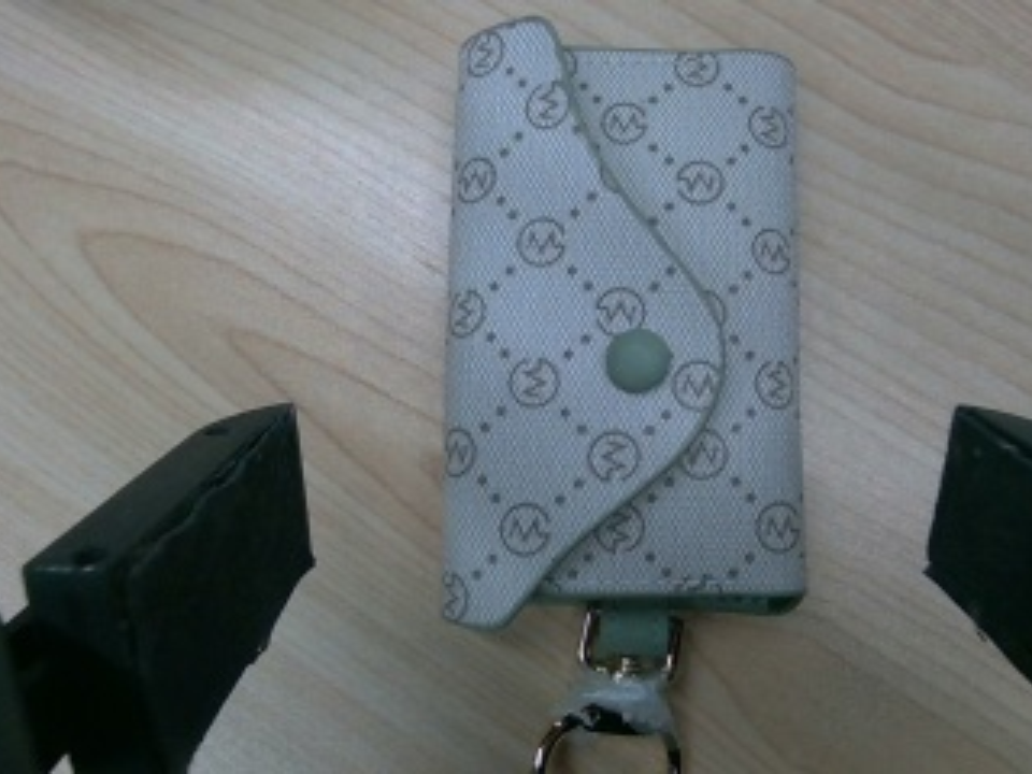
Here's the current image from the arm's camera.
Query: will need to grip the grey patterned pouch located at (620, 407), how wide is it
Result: 0.060 m
